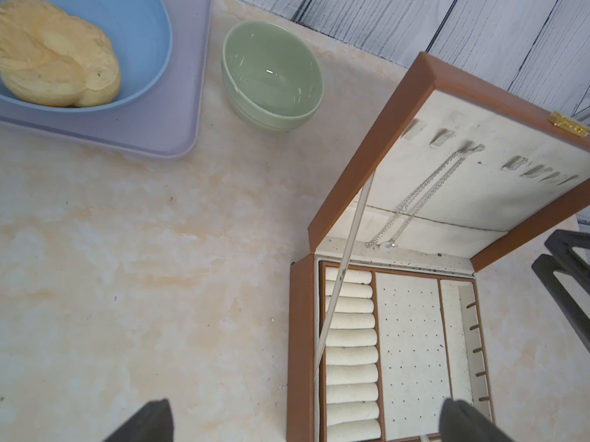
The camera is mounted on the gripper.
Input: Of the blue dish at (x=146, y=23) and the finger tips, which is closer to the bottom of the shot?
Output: The finger tips
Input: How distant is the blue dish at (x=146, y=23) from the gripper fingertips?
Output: Approx. 38.1 centimeters
